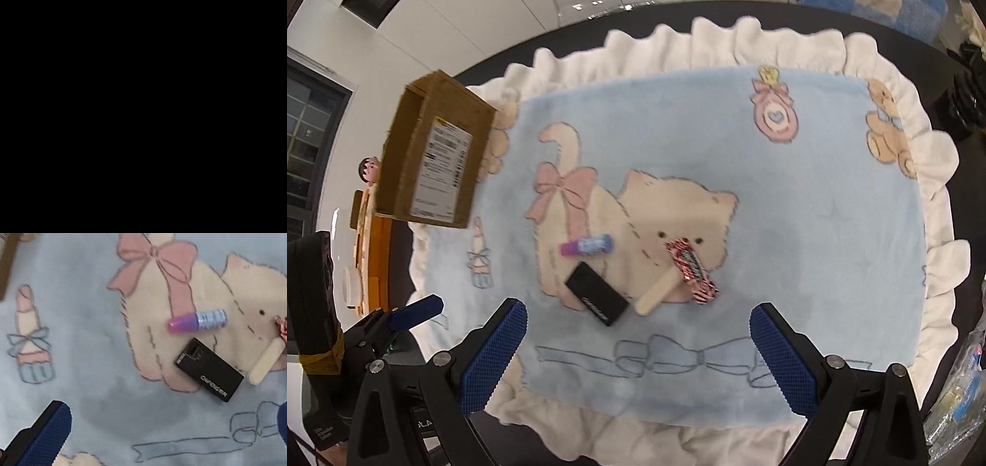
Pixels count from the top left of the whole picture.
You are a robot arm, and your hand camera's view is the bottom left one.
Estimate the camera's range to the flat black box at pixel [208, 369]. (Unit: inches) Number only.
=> 9.1
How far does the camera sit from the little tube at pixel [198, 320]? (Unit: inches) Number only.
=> 8.9
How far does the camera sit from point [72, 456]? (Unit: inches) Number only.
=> 8.8
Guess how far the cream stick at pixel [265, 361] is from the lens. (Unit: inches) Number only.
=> 9.3
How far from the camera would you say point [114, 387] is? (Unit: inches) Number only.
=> 9.1
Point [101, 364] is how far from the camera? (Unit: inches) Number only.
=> 9.1
